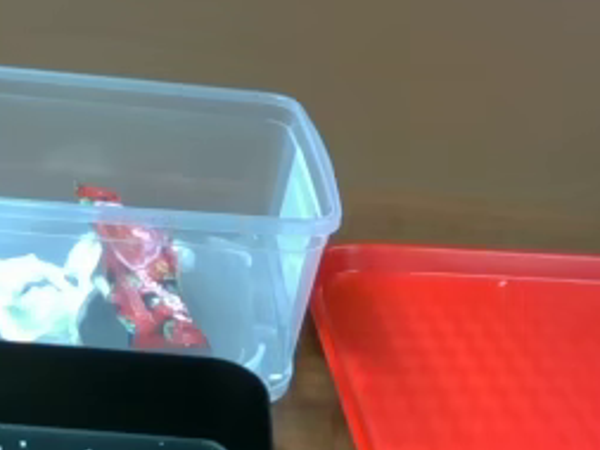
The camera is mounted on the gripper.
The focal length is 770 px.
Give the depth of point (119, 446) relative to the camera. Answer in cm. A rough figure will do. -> 34
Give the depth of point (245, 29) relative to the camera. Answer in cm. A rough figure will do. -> 57
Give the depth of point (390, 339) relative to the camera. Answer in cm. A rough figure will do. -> 45
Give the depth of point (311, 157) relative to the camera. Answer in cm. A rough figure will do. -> 41
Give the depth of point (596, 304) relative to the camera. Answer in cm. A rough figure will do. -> 52
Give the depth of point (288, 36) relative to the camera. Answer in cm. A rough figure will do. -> 58
